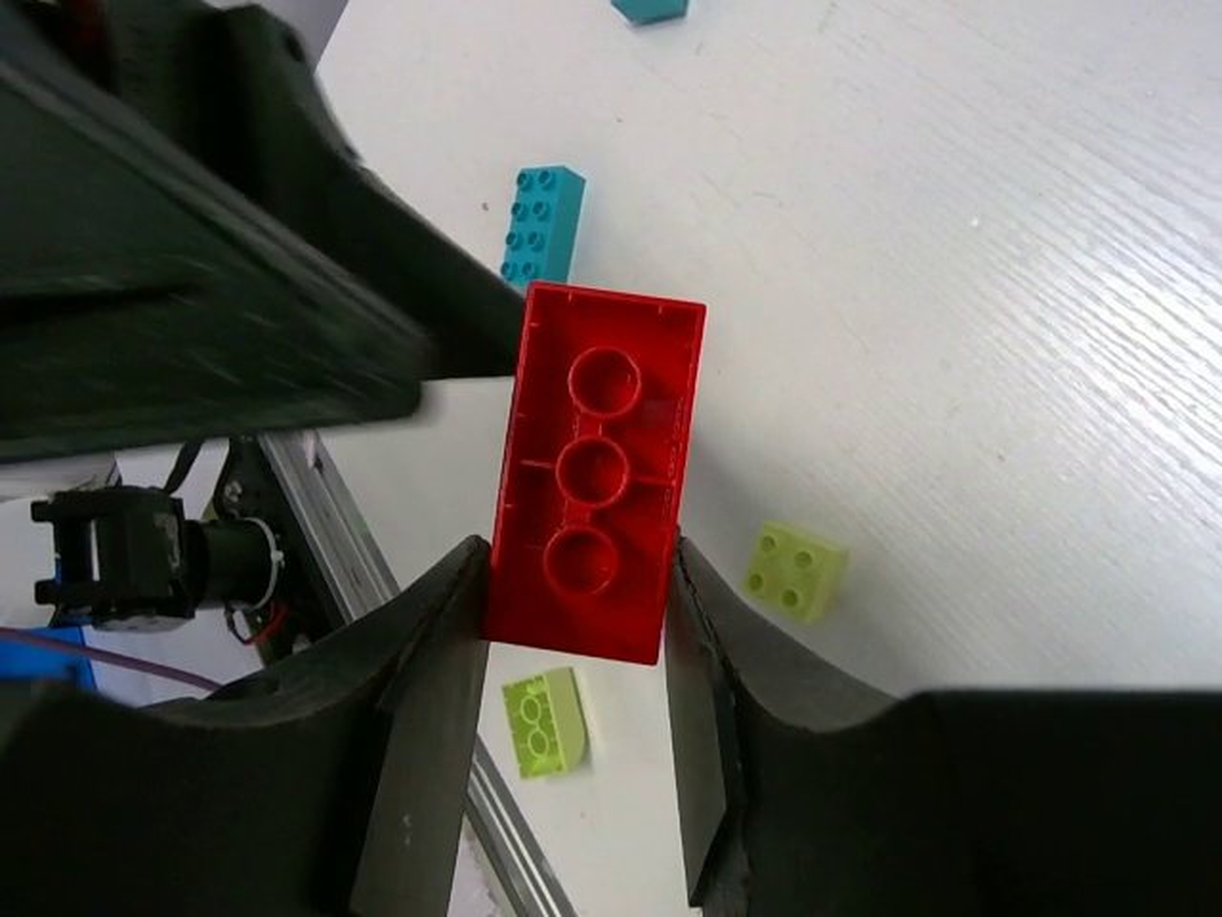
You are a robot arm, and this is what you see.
Towing the small lime-green studded plastic brick at pixel (541, 705) and the red lego at pixel (604, 392) away from the lens together, is the red lego at pixel (604, 392) the trailing one?
=> Yes.
Someone says the red lego at pixel (604, 392) is farther from the camera than the small lime-green studded plastic brick at pixel (541, 705). Are they right?
=> No.
